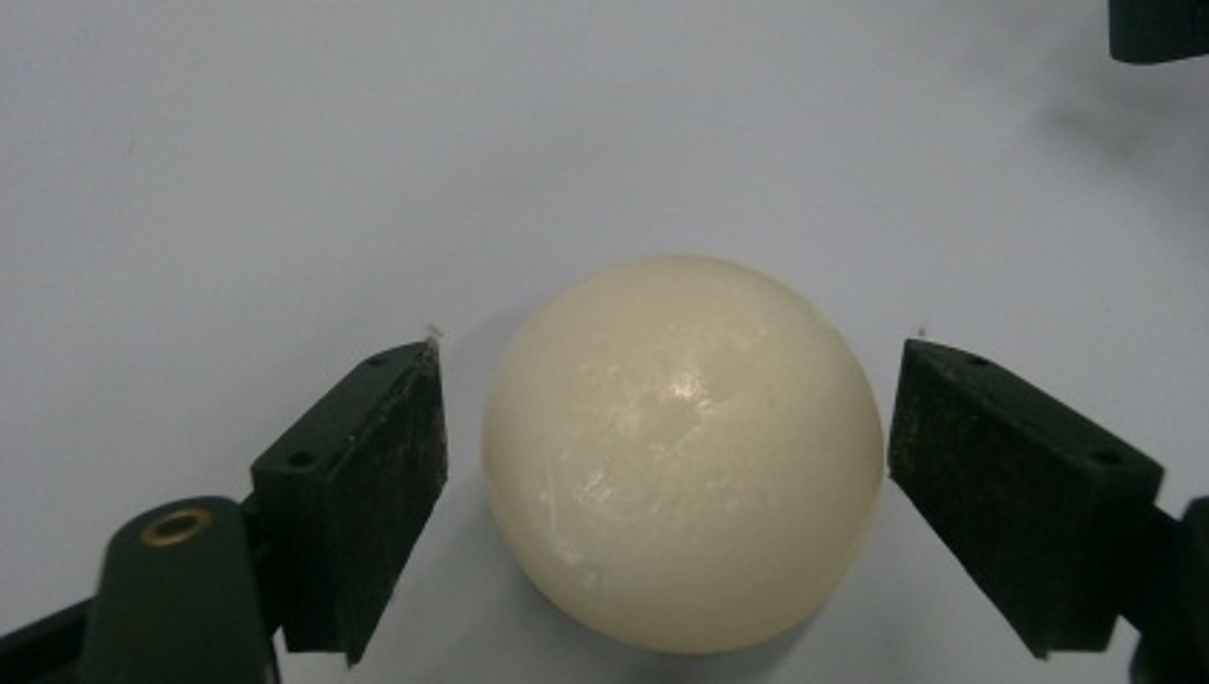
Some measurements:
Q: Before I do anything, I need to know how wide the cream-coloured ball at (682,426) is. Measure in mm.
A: ~62 millimeters.
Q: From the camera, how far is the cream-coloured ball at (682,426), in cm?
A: ~9.4 centimeters.
